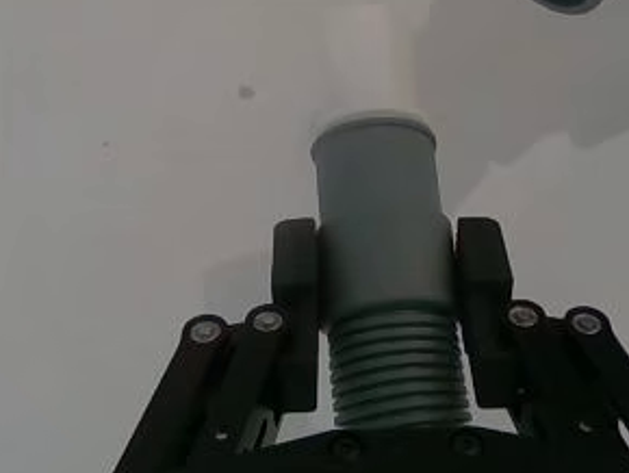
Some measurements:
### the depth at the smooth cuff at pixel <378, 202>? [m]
approx. 0.152 m

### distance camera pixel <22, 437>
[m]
approx. 0.258 m

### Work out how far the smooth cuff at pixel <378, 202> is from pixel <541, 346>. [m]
approx. 0.037 m

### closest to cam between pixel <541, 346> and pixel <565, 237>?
pixel <541, 346>

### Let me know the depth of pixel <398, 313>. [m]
approx. 0.147 m

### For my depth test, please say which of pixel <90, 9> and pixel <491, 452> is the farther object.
pixel <90, 9>

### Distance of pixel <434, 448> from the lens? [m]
approx. 0.103 m

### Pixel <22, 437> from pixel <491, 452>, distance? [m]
approx. 0.191 m

